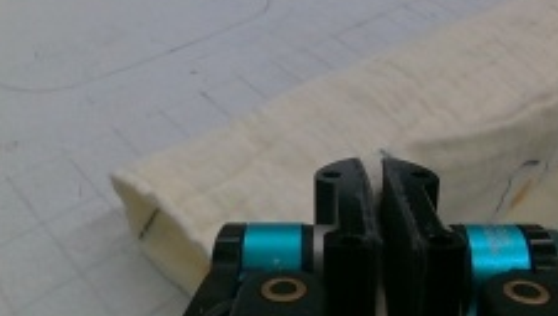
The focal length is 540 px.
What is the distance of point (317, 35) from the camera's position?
0.269 m

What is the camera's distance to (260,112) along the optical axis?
0.698 feet

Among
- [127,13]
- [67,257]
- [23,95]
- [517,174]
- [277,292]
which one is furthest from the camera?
[127,13]

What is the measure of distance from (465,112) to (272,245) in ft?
0.529

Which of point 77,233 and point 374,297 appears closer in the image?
point 374,297

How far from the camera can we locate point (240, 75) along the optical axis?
23.9 cm

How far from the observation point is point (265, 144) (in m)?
0.198

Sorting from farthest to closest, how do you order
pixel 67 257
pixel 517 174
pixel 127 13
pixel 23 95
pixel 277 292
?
pixel 127 13 > pixel 23 95 > pixel 517 174 > pixel 67 257 > pixel 277 292

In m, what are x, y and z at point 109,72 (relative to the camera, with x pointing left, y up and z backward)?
(0.070, 0.036, -0.231)

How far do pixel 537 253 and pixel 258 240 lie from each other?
1.68 inches

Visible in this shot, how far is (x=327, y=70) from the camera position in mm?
248

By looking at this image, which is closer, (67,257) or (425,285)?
(425,285)

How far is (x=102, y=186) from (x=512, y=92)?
0.173 meters

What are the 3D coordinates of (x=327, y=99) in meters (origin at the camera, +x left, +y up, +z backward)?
(-0.020, 0.024, -0.222)

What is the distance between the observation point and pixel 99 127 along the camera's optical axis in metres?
0.207

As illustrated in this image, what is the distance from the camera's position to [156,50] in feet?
0.806

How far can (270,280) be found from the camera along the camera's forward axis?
72 millimetres

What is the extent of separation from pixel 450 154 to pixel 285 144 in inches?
2.40

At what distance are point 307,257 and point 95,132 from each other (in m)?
0.145

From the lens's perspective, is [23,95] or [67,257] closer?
[67,257]

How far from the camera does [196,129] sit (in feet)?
0.690

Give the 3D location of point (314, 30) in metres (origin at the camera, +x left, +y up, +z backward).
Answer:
(-0.019, 0.064, -0.273)
